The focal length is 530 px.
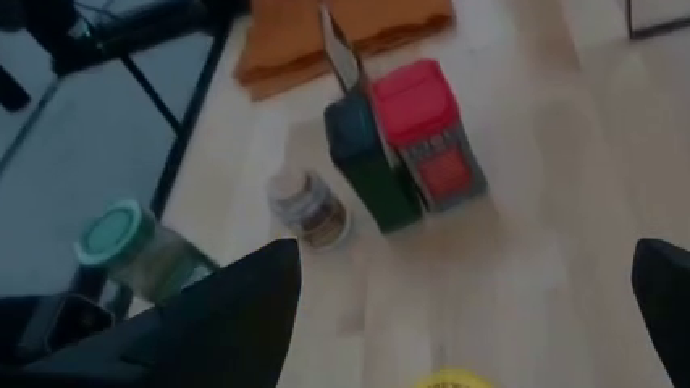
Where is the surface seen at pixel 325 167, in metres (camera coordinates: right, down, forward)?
(-0.014, -0.022, 0.442)

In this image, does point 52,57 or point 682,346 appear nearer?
point 682,346

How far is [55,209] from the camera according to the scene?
2.261 metres

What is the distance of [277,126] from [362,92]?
0.581ft

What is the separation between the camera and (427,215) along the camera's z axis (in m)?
0.366

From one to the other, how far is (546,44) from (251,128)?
0.284 meters

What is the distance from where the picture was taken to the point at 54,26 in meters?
0.740

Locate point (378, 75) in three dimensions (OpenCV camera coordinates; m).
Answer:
(0.033, -0.111, 0.487)

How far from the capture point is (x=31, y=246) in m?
2.170

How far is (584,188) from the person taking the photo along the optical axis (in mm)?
322

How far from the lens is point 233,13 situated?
686mm

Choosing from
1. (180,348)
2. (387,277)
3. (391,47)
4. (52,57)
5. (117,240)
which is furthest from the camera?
(52,57)

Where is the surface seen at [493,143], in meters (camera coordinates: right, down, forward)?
(0.110, -0.038, 0.378)

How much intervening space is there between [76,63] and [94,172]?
5.483 feet

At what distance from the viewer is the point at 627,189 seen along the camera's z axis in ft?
1.011

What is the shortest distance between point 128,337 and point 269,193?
11.47 inches

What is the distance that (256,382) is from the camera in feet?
0.294

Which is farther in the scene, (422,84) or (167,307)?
(422,84)

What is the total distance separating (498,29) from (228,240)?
29.4cm

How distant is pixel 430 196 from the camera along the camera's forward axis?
0.347 metres

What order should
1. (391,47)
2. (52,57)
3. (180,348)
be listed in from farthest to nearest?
(52,57), (391,47), (180,348)

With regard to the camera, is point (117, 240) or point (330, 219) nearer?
point (117, 240)

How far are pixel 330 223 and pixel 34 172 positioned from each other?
8.392ft
